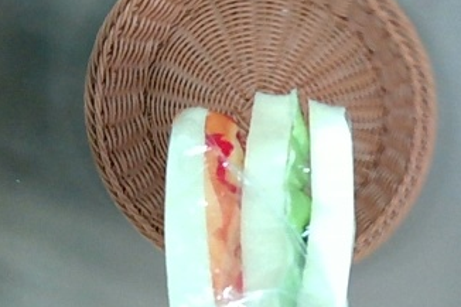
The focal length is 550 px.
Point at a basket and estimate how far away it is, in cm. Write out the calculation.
Location: (241, 14)
Edges: (86, 82), (435, 104)
Apparent span = sqrt((435 - 86)^2 + (104 - 82)^2) = 350 px
True span ≈ 28.8 cm
Depth = focal length * true span / apparent span = 550 * 28.8 / 350 = 45.3 cm
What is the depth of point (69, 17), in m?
0.493
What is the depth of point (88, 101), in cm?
46.1
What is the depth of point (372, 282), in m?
0.546
